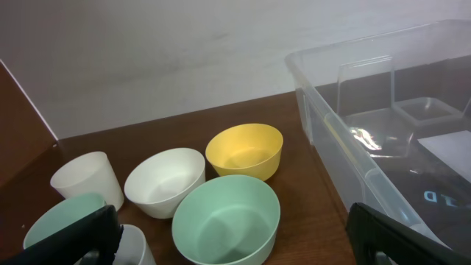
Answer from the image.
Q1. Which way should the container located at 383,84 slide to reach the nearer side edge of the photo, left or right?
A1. right

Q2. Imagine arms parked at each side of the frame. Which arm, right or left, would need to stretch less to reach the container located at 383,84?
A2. right

